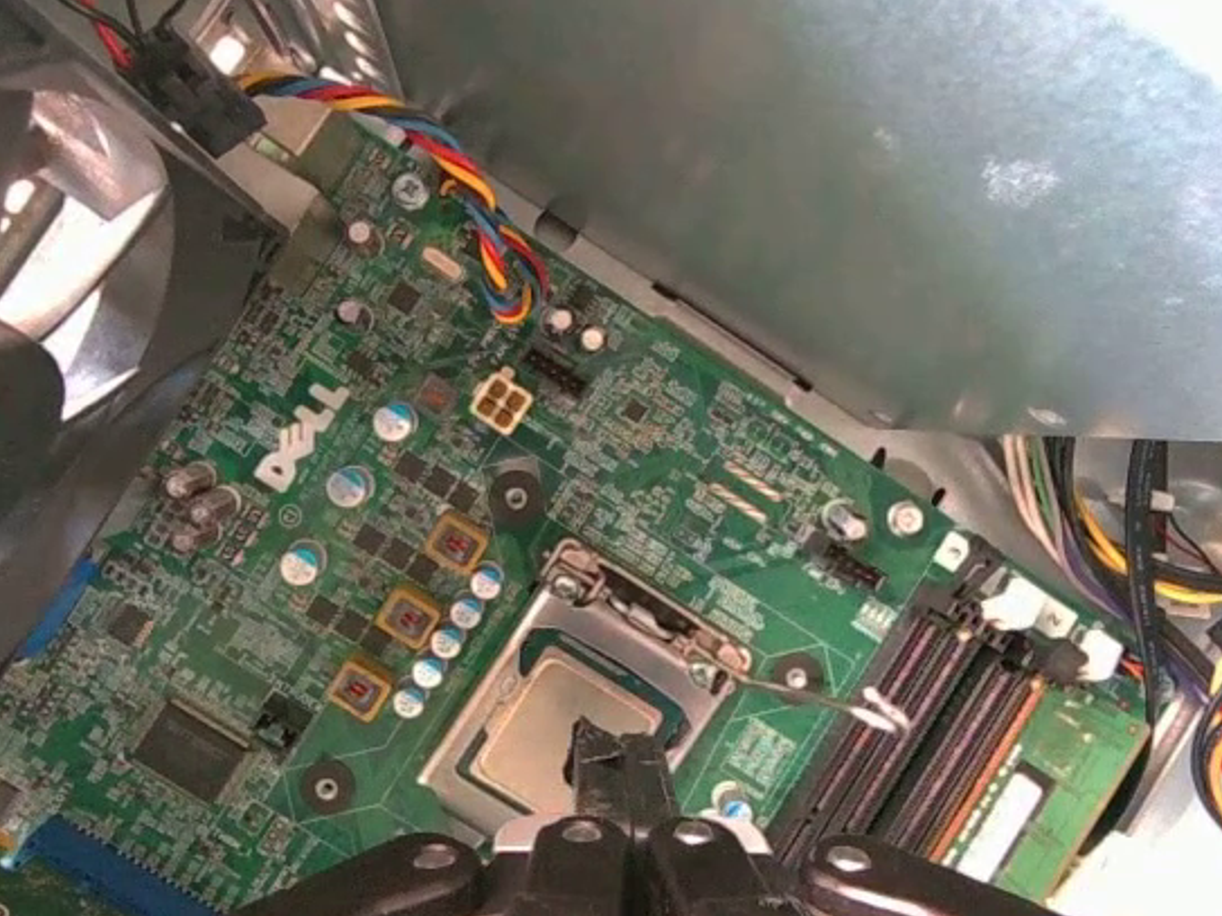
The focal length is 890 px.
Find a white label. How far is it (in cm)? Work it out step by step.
Position in the image: (300, 437)
Edge pixels: (268, 484), (329, 392)
Span in the image = sqrt((329 - 268)**2 + (484 - 392)**2) = 110 px
True span ~ 2.4 cm
Depth = focal length * true span / span in the image = 890 * 2.4 / 110 = 19.4 cm
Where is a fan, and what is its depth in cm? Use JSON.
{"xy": [34, 406], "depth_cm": 10.2}
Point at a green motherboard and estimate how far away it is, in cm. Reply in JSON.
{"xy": [304, 602], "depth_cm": 19.4}
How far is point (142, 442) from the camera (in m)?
0.14
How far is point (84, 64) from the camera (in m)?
0.07
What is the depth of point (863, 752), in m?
0.20
